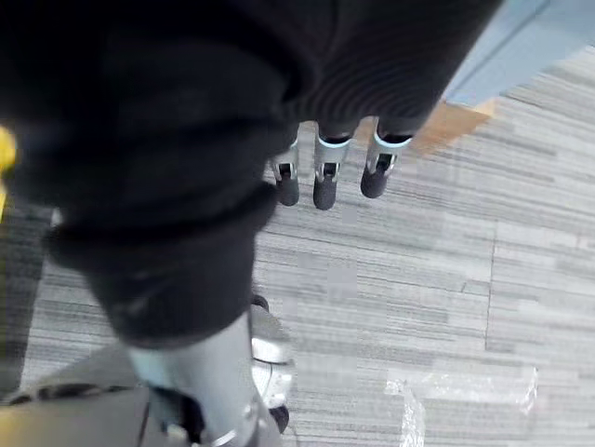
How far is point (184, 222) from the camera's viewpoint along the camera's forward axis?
0.215ft

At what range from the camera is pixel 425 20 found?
6.6cm

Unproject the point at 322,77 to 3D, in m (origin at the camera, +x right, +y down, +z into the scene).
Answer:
(0.010, -0.043, 0.078)

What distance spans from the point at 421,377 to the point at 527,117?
646mm

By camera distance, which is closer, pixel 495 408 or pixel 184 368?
pixel 184 368

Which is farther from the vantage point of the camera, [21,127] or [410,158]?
[410,158]

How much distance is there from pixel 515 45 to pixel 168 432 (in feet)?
1.620

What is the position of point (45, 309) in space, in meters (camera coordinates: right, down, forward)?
(-0.440, 0.132, 0.543)

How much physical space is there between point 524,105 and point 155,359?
92.0cm

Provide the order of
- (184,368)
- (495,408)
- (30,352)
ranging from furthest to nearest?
(495,408) > (30,352) > (184,368)

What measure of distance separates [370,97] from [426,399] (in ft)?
2.367

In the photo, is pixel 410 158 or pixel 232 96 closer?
pixel 232 96

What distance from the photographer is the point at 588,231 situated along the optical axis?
2.336 feet

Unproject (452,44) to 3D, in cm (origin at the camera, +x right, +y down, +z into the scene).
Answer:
(4.2, -4.8, 7.2)

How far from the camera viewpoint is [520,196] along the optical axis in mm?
684

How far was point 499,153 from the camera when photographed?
675 mm

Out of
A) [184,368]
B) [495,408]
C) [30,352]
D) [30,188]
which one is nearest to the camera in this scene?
[30,188]

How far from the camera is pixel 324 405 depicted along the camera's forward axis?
0.584 metres

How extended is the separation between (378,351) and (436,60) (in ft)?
2.098

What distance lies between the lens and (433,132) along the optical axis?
56.0 centimetres

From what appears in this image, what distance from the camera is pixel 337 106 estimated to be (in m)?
0.092

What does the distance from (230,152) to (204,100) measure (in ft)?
0.039

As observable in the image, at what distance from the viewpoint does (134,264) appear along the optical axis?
6.5 centimetres
